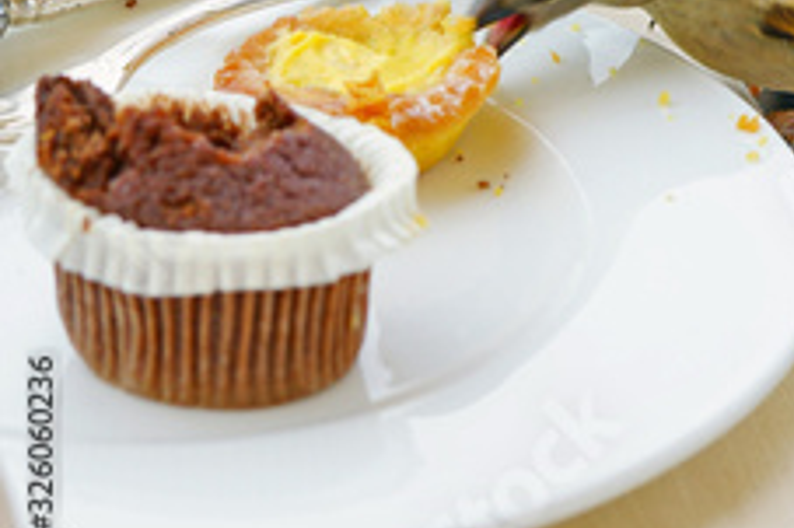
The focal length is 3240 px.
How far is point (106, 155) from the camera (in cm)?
59.2
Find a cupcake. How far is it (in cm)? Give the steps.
Location: (211, 239)
Edges: (15, 183), (369, 281)
Apparent size = √((369 − 15)² + (281 − 183)²) = 367 px
Physical size ≈ 6.6 cm
Distance from the camera = focal length × physical size ÷ apparent size = 3240 × 6.6 ÷ 367 = 58.3 cm
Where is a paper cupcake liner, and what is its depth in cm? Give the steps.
Location: (218, 340)
Edges: (68, 333), (362, 340)
Apparent size = √((362 − 68)² + (340 − 333)²) = 294 px
Physical size ≈ 5.3 cm
Distance from the camera = focal length × physical size ÷ apparent size = 3240 × 5.3 ÷ 294 = 58.4 cm
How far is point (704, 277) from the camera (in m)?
0.616
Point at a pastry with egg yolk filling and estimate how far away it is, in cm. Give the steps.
Location: (376, 68)
Edges: (229, 54), (494, 85)
Apparent size = √((494 − 229)² + (85 − 54)²) = 267 px
Physical size ≈ 5.5 cm
Distance from the camera = focal length × physical size ÷ apparent size = 3240 × 5.5 ÷ 267 = 66.7 cm
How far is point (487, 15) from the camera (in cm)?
66.0
